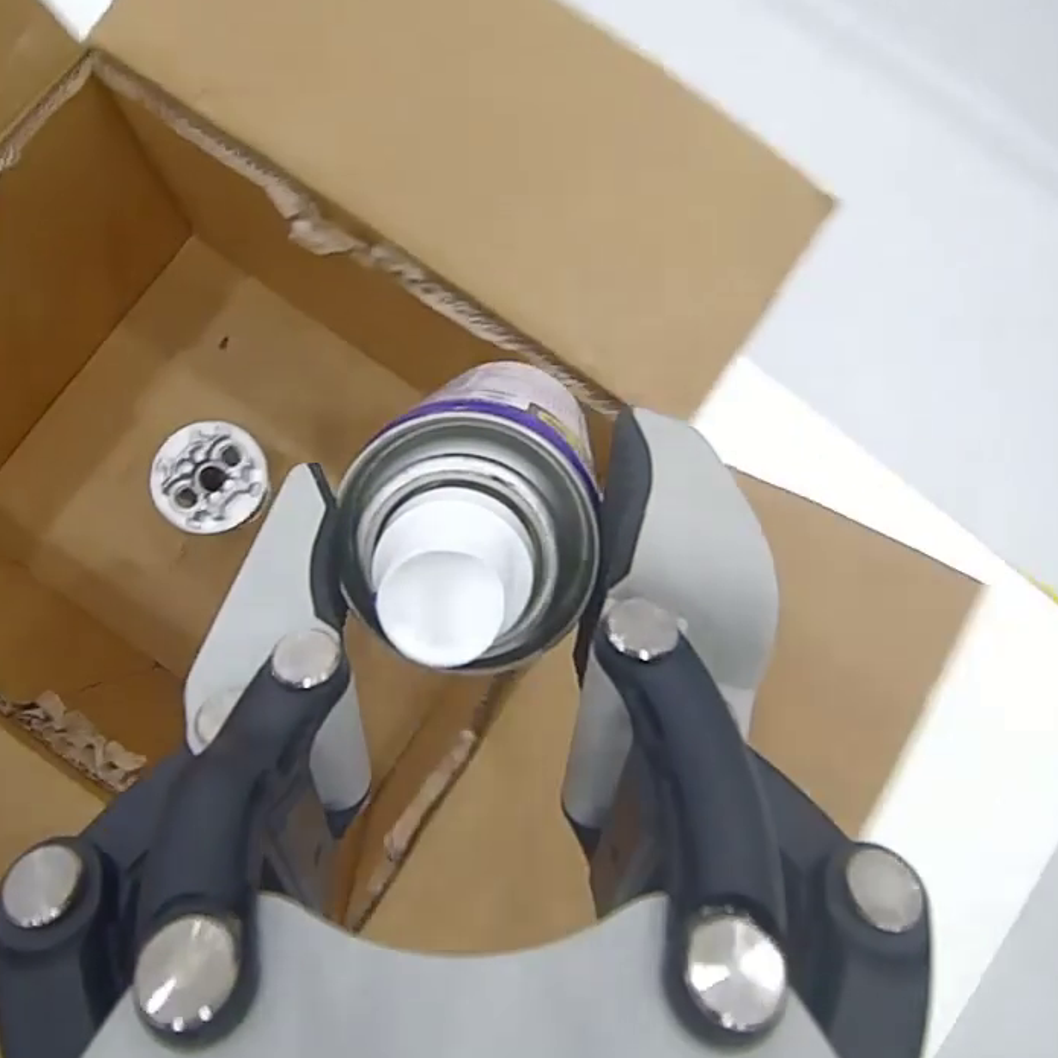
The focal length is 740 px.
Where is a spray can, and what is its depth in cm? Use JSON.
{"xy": [458, 567], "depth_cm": 9.2}
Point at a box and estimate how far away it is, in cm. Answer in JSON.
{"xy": [458, 61], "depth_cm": 30.3}
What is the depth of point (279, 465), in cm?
43.3
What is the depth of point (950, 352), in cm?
114.7
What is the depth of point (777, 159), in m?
0.302
